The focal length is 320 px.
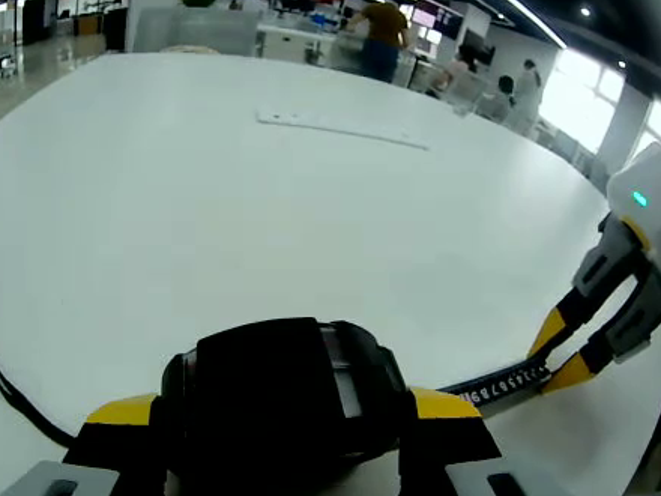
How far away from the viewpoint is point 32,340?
0.117 m

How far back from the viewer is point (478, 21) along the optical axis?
187.18 inches

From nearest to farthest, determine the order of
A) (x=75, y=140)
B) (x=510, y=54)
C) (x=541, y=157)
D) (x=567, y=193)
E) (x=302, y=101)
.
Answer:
1. (x=75, y=140)
2. (x=302, y=101)
3. (x=567, y=193)
4. (x=541, y=157)
5. (x=510, y=54)

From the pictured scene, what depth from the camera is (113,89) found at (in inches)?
16.31

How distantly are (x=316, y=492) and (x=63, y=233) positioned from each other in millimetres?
239

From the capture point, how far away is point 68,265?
0.531ft

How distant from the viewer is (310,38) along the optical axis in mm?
3011

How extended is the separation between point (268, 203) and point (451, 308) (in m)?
0.176

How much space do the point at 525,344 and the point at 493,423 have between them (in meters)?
0.089

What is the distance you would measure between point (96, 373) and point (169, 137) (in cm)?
28.5

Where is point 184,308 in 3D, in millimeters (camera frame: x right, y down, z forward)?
(-86, 37, 172)

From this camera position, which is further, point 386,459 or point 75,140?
point 75,140

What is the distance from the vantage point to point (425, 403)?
9.3 centimetres

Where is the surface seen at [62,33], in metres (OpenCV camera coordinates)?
(-4.594, -3.815, 3.101)

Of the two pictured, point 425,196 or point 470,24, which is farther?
point 470,24

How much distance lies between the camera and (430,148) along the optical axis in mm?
520

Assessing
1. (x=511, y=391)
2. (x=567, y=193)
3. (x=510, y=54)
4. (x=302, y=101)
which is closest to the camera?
(x=511, y=391)

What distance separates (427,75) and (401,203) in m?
3.807

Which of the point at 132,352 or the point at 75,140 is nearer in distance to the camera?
the point at 132,352

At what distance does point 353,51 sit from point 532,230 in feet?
10.936

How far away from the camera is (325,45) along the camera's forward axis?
3.134 m

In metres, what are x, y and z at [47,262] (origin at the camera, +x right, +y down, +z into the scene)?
(-0.195, 0.011, 0.156)

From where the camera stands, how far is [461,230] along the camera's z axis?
33.1 centimetres
